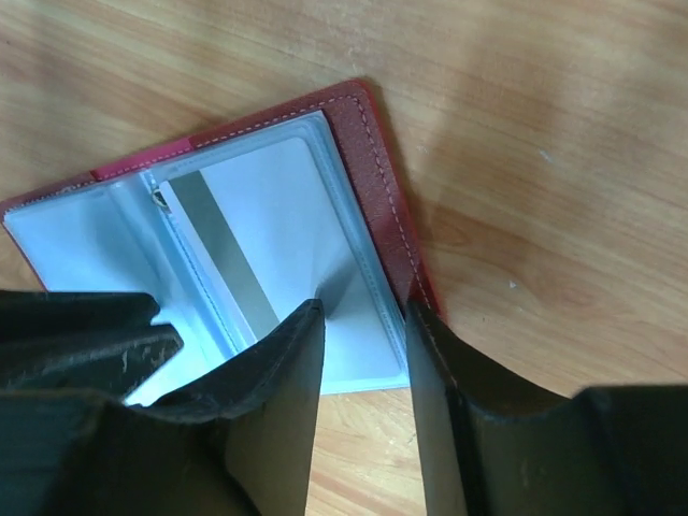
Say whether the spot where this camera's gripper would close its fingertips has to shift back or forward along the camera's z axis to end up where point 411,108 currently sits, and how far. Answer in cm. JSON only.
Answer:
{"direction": "back", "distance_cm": 2.7}

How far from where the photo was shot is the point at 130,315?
0.166m

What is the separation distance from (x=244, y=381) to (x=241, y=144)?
78 millimetres

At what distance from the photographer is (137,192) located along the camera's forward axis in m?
0.158

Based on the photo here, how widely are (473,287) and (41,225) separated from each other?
0.159 m

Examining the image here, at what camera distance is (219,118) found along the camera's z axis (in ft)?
0.462

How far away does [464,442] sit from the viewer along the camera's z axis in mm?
64

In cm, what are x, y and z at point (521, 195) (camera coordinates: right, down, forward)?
(4.9, -1.7, 12.4)

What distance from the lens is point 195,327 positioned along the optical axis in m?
0.176

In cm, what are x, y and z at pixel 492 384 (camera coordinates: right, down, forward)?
(2.6, 2.2, 7.8)

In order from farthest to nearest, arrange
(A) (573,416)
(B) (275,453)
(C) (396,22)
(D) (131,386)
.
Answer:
(D) (131,386)
(C) (396,22)
(B) (275,453)
(A) (573,416)

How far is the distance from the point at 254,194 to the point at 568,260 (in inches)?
3.73

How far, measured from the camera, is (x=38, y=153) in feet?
0.554

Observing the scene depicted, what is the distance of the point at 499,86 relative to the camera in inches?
4.45

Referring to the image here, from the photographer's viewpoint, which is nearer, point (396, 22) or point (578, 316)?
point (396, 22)

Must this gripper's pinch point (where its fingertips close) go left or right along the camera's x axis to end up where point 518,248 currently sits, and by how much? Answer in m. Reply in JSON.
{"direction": "right", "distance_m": 0.048}

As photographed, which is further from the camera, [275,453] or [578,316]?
[578,316]

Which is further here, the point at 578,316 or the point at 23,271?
the point at 23,271

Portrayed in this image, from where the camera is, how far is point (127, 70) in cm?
14.3

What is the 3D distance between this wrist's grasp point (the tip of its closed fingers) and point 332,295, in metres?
0.008

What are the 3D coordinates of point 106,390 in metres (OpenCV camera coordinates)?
(-0.075, 0.042, 0.150)

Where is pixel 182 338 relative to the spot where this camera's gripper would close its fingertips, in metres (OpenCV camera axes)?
(-0.060, 0.011, 0.017)

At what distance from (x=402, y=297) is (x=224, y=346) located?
2.88 inches

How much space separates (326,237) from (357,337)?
3.8 centimetres

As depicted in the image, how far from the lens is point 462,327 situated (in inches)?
5.89

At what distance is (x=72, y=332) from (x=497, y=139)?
0.142 m

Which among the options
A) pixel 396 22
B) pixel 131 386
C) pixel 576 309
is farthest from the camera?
pixel 131 386
